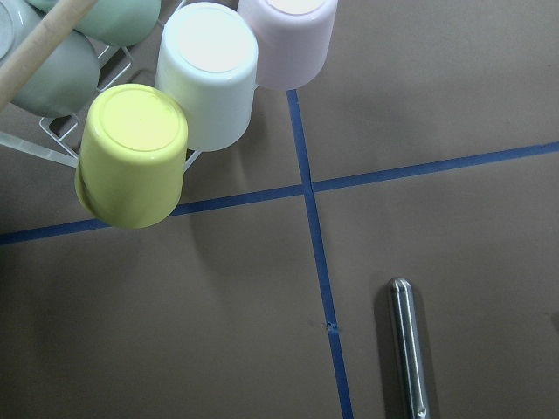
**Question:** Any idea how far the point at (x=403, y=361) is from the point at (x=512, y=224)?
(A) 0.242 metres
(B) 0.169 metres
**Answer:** B

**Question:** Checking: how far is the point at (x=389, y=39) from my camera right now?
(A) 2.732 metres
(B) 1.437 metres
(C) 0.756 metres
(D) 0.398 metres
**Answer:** D

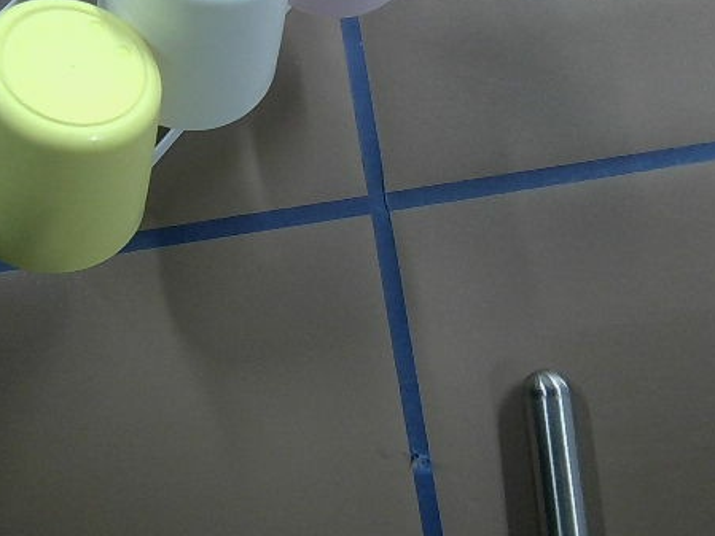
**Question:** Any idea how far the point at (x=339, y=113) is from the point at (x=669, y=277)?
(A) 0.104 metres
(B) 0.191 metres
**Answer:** B

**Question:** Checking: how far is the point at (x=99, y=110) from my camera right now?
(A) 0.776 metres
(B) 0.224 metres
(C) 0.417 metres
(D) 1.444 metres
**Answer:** B

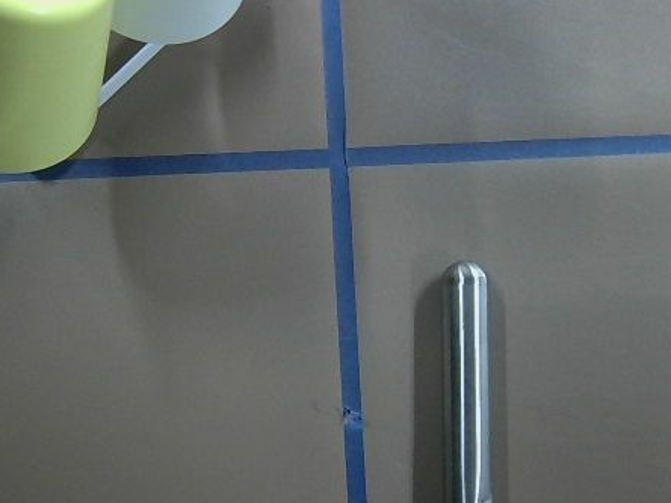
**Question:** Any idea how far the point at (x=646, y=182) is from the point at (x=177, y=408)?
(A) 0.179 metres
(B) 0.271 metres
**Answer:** B

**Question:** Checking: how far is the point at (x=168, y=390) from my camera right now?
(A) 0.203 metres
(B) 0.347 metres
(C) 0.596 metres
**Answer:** B

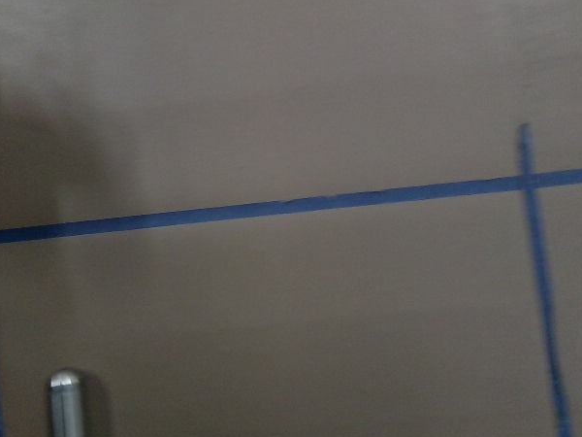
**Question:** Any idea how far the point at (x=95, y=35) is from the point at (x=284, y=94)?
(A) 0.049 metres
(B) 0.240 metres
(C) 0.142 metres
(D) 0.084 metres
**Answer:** C

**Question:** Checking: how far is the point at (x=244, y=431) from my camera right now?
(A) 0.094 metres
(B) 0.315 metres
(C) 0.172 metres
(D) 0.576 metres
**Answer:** B

